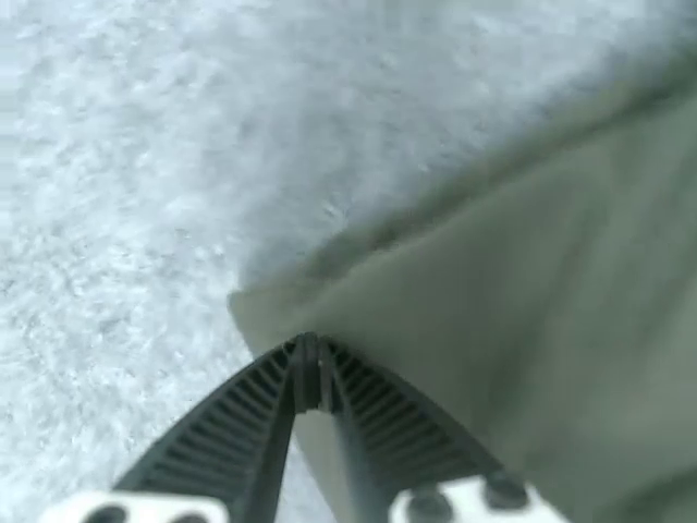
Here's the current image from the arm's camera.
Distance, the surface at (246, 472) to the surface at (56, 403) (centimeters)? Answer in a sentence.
It comes to 11 centimetres.
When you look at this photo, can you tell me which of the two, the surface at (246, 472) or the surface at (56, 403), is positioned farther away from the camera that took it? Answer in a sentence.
The surface at (56, 403) is the farther one.
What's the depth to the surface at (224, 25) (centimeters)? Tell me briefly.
Around 15 centimetres.
